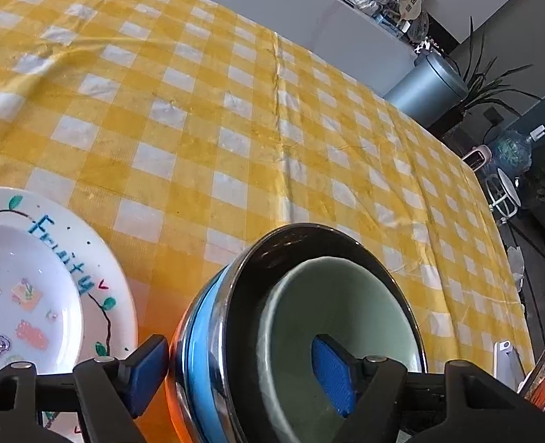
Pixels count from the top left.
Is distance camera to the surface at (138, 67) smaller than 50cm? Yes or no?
yes
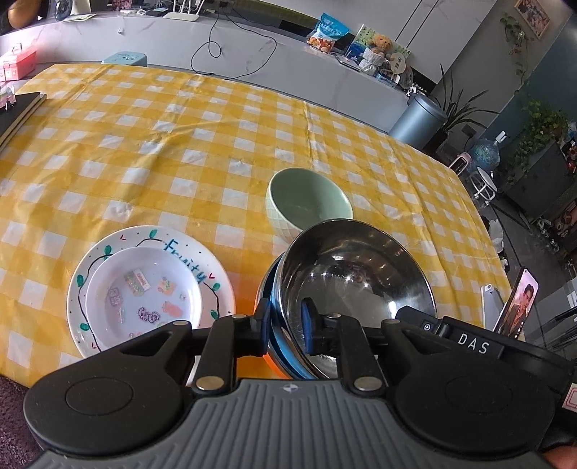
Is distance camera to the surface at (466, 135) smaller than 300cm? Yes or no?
yes
